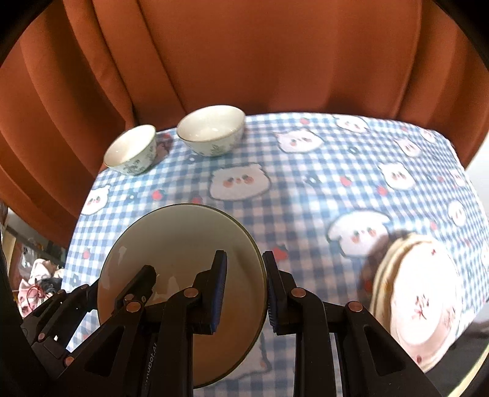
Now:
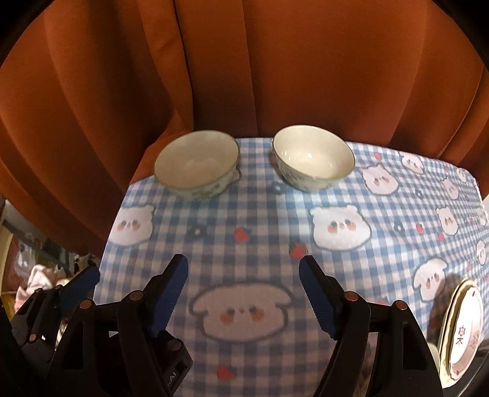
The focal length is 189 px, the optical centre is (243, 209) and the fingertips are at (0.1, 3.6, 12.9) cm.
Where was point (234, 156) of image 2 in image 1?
[152, 140]
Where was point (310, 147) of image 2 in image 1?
[213, 123]
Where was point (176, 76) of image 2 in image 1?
[115, 92]
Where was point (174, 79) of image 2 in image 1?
[114, 94]
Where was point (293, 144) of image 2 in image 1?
[200, 123]
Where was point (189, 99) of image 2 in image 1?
[129, 107]
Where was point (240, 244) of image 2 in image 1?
[156, 201]
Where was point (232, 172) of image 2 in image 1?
[148, 151]
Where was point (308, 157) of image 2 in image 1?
[213, 131]
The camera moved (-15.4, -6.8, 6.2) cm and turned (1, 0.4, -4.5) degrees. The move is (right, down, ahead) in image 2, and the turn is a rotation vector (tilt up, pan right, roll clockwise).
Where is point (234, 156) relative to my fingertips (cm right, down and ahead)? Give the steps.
Match in image 1: (152, 140)
Lens distortion: too large to triangulate
Depth ≈ 25.8 cm
Right of the camera ≈ -1.2 cm
Down from the camera ≈ -7.4 cm
Offset = (right, down, depth) − fingertips = (-1.2, -7.4, 25.8) − (0.1, 3.6, 12.9) = (-1.3, -11.0, 12.9) cm
Between the fingers? no
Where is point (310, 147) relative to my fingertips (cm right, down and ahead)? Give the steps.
Match in image 1: (213, 123)
Lens distortion: too large to triangulate
Depth ≈ 29.3 cm
Right of the camera ≈ 11.5 cm
Down from the camera ≈ -10.5 cm
Offset = (right, down, depth) − fingertips = (11.5, -10.5, 29.3) − (0.1, 3.6, 12.9) = (11.4, -14.1, 16.4) cm
Between the fingers? no
